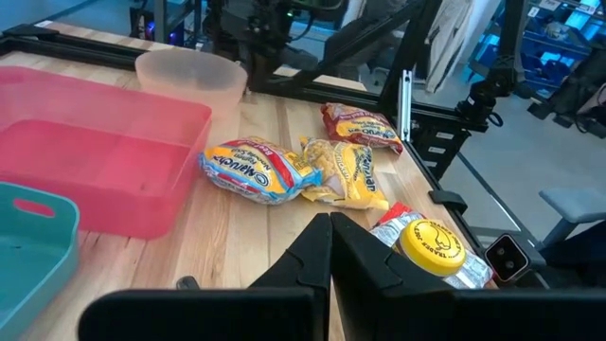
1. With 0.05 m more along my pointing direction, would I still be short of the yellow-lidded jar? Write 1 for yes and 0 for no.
1
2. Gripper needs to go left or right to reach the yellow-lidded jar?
right
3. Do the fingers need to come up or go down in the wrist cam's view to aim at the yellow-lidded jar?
down
